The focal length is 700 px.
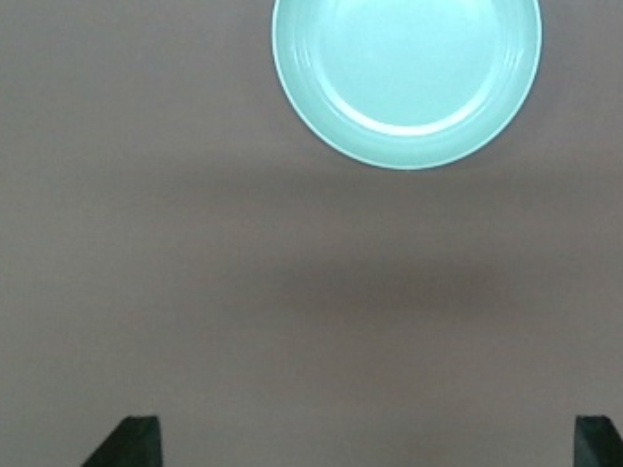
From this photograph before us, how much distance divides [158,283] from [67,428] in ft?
0.524

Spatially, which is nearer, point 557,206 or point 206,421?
point 557,206

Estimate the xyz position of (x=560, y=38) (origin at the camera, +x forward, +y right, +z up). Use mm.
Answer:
(507, 191, 149)

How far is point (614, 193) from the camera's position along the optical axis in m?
0.537

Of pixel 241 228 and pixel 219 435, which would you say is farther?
pixel 219 435

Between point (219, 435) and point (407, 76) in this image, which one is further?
point (219, 435)

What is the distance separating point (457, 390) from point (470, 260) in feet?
0.387

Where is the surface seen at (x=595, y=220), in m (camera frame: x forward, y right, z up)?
(0.546, 0.230, 0.009)

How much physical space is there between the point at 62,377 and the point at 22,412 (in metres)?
0.050

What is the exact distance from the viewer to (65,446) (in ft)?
2.181

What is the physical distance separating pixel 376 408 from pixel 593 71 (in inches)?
13.26

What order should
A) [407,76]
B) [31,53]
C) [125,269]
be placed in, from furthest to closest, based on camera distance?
[125,269] → [31,53] → [407,76]

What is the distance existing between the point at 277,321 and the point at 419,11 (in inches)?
11.03

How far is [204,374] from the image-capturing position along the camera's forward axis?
0.628 m

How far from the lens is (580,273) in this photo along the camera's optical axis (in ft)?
1.838

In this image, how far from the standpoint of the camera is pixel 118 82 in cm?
56.1

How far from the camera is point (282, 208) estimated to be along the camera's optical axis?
57.5 cm

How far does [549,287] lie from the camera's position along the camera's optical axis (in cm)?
56.7

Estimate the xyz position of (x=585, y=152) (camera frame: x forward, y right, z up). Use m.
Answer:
(0.530, 0.218, 0.064)

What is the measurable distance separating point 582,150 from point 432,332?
7.72 inches

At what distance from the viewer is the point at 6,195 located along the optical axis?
0.601 metres

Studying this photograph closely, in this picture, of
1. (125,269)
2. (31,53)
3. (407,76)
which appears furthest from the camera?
(125,269)

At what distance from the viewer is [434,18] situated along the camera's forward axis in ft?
1.674
